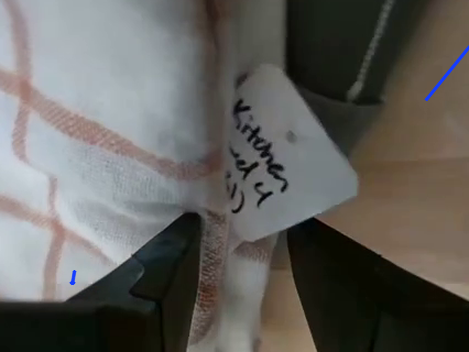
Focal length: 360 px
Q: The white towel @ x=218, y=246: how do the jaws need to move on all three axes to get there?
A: 0.9 cm left, 0.7 cm down, 0.0 cm back
